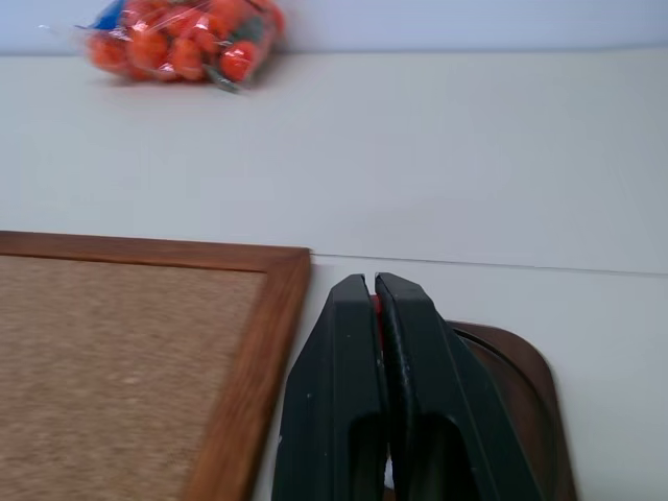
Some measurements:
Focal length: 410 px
Could you figure out which of the red pin located at x=374, y=305 and the tray located at x=521, y=397 is farther away?
the tray

Depth check: which is nearer the camera, the spot at pixel x=408, y=289 or the spot at pixel x=232, y=239?
the spot at pixel x=408, y=289

Estimate the camera's range to the spot at pixel x=31, y=384. In inches, please.
6.3 in

Figure out whether the spot at pixel x=527, y=391 or the spot at pixel x=313, y=253 is nearer the camera.
the spot at pixel x=527, y=391

Now find how far the red pin located at x=374, y=305 is from the tray located at x=521, y=397. In inches, please.
3.6 in

Estimate how far from the lens the spot at pixel x=104, y=287 is. In inches, please.
7.9 in

Estimate the camera's range to the spot at pixel x=38, y=306. In inches, please.
7.6 in

Estimate the true distance between the spot at pixel x=38, y=306 and the spot at pixel x=104, y=287. In inches, please.
1.2 in

